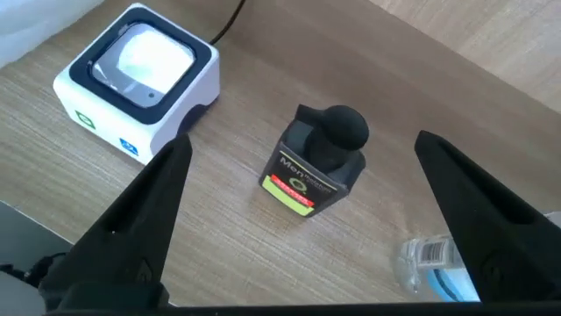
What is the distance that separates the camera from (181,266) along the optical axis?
24.2cm

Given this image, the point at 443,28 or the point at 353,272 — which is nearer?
the point at 353,272

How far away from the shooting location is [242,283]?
24.8cm

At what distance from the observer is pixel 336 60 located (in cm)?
37.2

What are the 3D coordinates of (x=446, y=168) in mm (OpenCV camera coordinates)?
(56, 4, 94)

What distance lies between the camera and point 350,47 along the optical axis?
385 millimetres

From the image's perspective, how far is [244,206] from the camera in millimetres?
275

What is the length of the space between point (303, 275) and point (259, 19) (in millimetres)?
310

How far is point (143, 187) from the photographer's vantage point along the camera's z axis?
0.290 feet

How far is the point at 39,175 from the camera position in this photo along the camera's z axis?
23.8cm

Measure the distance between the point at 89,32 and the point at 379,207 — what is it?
0.364 metres

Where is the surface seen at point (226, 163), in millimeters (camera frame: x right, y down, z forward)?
(-52, 7, 287)

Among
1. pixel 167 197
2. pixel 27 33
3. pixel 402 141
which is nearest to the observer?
pixel 167 197

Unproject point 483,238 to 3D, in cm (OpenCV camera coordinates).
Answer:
(5.7, 2.3, 7.8)

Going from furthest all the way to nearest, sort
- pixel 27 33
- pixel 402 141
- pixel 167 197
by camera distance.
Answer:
pixel 402 141
pixel 27 33
pixel 167 197

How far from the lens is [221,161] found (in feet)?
0.939

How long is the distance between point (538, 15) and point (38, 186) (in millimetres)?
572

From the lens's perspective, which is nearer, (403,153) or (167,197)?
(167,197)

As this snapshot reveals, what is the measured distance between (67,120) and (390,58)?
1.276 ft

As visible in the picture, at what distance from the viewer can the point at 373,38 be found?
1.315ft

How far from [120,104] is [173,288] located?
0.508ft

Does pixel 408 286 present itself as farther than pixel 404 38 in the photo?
No

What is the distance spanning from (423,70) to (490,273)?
392mm
